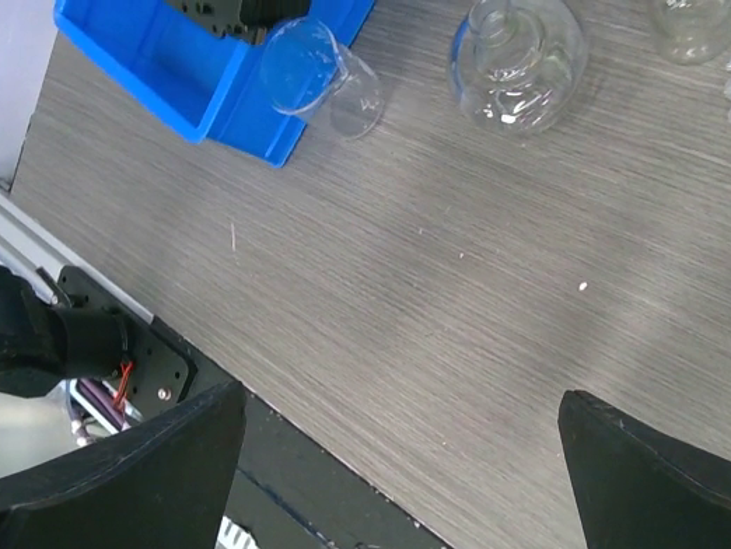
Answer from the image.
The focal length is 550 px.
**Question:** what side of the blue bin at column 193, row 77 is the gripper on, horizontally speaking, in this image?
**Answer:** Right

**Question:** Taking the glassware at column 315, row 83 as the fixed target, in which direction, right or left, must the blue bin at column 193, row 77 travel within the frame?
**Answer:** Right

